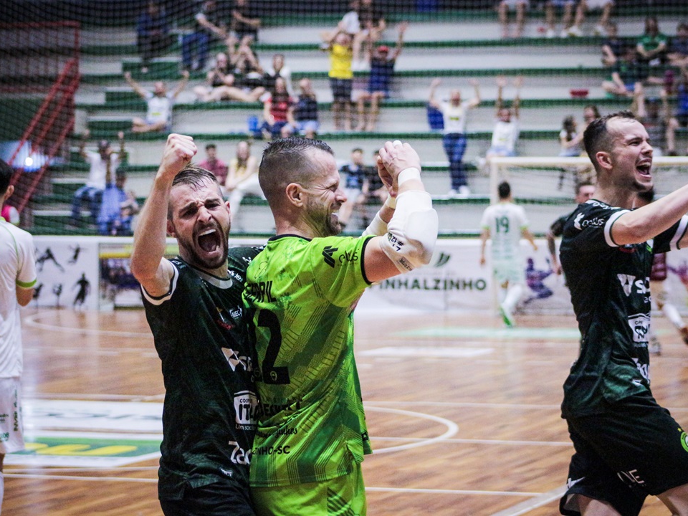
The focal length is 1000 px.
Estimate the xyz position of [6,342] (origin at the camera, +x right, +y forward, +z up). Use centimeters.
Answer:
(-181, 538, -46)

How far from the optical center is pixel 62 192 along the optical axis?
2218cm

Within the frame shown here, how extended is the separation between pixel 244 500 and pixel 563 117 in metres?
18.7

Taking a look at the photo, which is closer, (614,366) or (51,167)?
(614,366)

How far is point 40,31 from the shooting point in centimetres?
2427

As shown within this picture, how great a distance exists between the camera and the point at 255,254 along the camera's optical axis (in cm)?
347

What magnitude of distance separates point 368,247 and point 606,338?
1499 millimetres

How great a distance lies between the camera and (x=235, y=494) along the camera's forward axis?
2.96m

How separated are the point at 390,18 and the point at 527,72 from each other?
366cm

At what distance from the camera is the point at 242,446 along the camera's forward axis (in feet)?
10.0

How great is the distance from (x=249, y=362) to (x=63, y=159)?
21.0 meters

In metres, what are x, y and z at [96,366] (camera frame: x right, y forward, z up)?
(-2.92, 11.84, -1.28)

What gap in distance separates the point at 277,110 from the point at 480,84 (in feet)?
14.8

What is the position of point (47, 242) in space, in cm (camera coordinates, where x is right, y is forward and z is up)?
(-560, 1893, 29)

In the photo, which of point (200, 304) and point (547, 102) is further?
point (547, 102)

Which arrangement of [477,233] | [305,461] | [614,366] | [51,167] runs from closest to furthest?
[305,461]
[614,366]
[477,233]
[51,167]

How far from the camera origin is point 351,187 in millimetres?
19437

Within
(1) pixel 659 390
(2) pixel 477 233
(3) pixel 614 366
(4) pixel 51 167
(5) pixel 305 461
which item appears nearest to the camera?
(5) pixel 305 461

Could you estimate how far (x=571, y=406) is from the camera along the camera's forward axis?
3948 mm

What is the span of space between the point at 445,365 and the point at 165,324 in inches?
347

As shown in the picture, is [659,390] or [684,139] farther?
[684,139]

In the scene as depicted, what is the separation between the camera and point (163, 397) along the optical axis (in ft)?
31.9

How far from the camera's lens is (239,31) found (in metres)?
23.2
